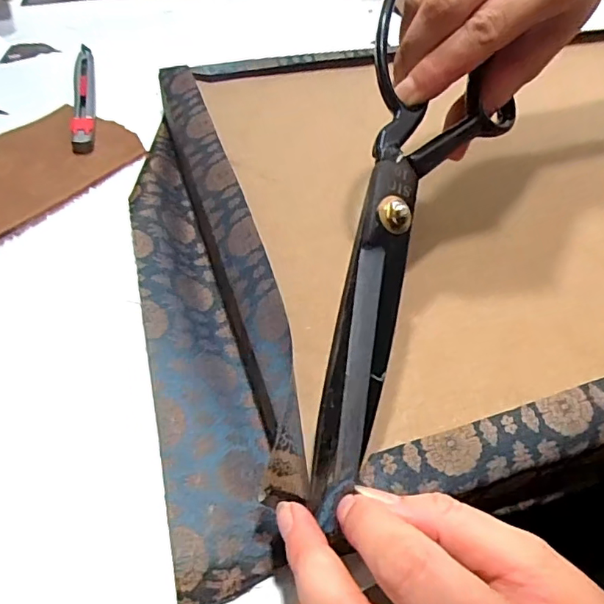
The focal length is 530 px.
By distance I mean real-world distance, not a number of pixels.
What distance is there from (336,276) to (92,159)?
0.209 metres

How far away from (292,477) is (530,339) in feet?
0.449

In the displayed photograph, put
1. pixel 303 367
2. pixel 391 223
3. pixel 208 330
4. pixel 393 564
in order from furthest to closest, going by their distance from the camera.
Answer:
1. pixel 208 330
2. pixel 303 367
3. pixel 391 223
4. pixel 393 564

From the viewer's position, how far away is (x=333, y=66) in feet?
1.353

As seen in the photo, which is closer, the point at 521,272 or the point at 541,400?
the point at 541,400

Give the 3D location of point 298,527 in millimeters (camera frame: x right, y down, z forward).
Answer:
(-1, 74, 174)

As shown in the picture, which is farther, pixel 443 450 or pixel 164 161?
pixel 164 161

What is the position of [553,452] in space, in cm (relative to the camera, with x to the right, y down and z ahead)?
(10.1, 6.1, 21.4)

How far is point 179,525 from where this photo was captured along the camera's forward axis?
0.671 ft

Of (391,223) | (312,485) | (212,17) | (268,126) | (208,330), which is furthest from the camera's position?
(212,17)

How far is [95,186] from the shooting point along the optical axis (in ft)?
1.147

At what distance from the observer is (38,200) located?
0.328 meters

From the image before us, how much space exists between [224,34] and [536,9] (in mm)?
466

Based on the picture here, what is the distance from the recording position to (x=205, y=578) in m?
0.196

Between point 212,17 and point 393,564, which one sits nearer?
point 393,564

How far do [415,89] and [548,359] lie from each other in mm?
137

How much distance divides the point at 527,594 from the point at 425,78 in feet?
0.646

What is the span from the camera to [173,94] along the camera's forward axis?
366 millimetres

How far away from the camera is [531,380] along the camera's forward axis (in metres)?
0.238

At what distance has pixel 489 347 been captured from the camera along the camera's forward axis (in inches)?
9.85

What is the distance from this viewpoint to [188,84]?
0.363 meters

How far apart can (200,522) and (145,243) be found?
151mm

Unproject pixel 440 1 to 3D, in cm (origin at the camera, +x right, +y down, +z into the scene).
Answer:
(5.6, -12.1, 21.3)
